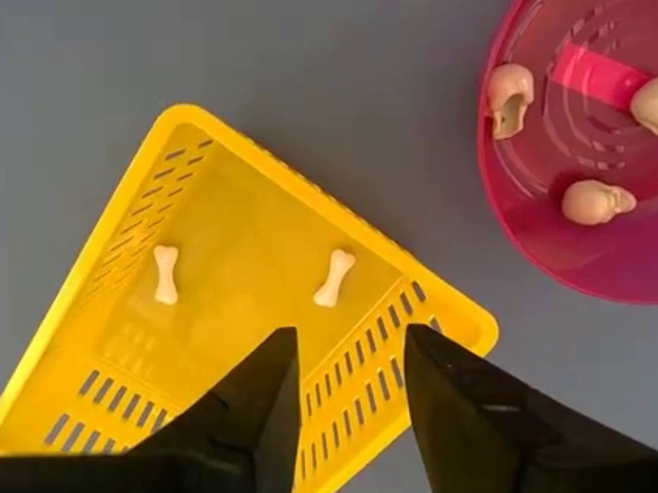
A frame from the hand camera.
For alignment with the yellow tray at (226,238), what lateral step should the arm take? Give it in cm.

4.1 left

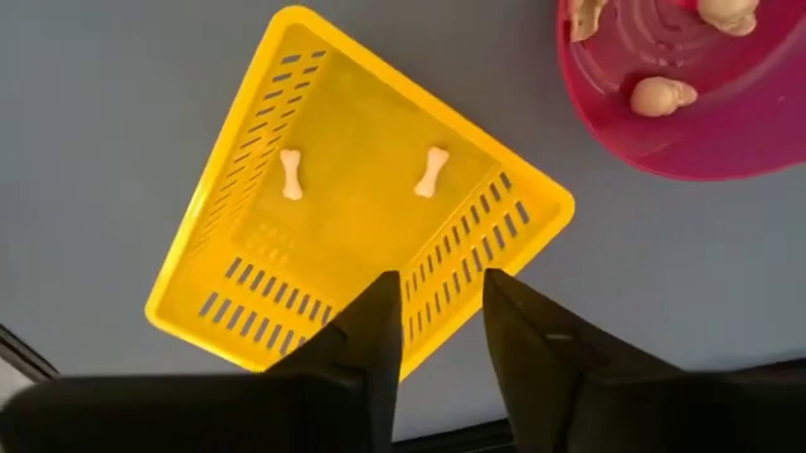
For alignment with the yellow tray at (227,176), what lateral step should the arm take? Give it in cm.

7.6 left

